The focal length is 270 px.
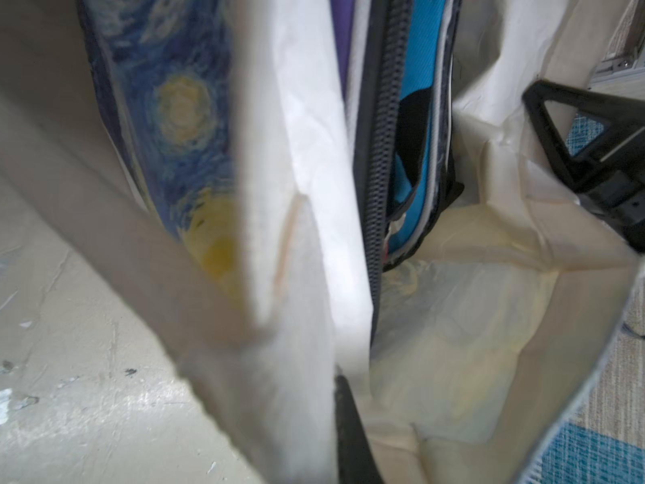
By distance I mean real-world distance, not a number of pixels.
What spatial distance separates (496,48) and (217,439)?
1.197 feet

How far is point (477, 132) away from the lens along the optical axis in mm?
183

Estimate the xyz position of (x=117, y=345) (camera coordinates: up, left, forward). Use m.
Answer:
(-0.068, 0.143, 0.198)

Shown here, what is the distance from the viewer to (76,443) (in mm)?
186

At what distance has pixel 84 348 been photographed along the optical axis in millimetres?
186

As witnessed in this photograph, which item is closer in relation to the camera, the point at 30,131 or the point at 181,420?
the point at 30,131

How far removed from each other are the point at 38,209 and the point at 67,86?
0.232 feet

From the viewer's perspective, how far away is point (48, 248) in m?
0.171

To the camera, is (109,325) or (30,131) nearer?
(30,131)

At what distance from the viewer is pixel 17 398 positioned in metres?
0.166

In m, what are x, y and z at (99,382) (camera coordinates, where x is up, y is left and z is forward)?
(-0.089, 0.150, 0.193)

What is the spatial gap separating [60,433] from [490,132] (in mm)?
337

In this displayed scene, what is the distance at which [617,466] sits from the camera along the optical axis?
0.481 m

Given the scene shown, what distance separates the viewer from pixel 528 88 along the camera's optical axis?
0.186 meters

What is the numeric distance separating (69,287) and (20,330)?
29mm

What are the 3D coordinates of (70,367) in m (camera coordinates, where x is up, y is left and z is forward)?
(-0.075, 0.160, 0.182)

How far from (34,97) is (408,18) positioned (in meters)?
0.207

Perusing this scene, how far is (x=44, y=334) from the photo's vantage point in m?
0.172

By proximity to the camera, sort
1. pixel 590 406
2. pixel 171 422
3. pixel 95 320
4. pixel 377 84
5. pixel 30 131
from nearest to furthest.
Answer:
1. pixel 377 84
2. pixel 30 131
3. pixel 95 320
4. pixel 171 422
5. pixel 590 406

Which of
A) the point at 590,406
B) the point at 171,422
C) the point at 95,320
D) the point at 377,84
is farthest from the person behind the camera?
the point at 590,406

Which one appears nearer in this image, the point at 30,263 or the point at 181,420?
the point at 30,263

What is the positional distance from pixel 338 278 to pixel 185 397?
22.2cm

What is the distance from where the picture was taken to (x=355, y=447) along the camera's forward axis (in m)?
0.064
